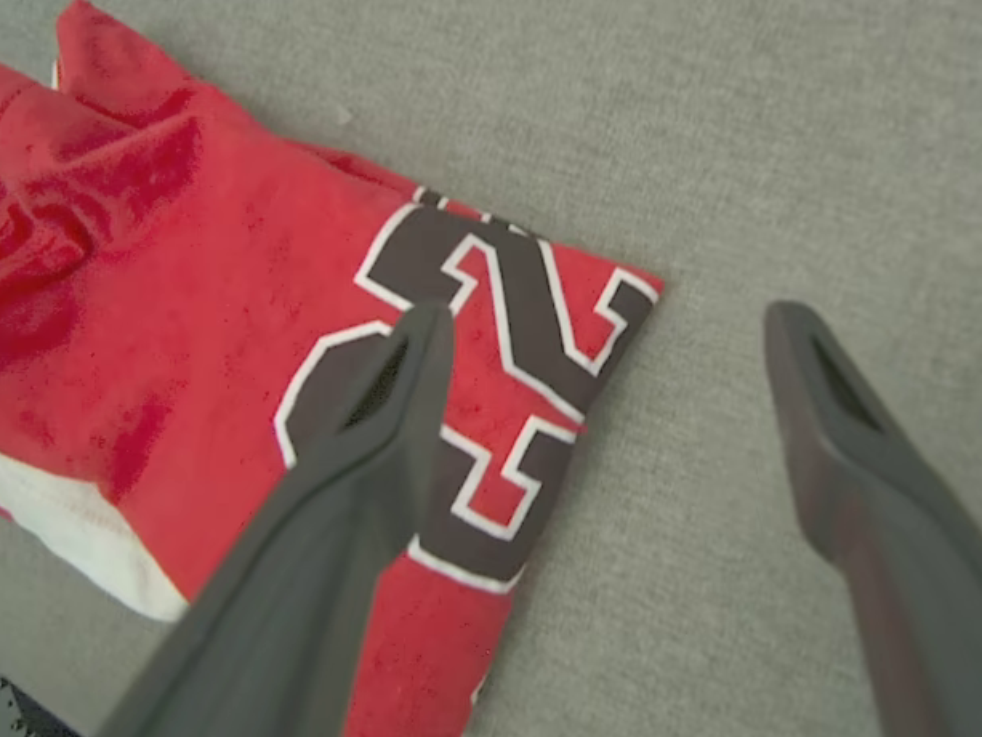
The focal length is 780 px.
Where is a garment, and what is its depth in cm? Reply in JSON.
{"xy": [217, 353], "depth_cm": 21.4}
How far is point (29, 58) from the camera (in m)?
0.301
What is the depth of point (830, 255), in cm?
20.8
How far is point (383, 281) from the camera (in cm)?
20.1
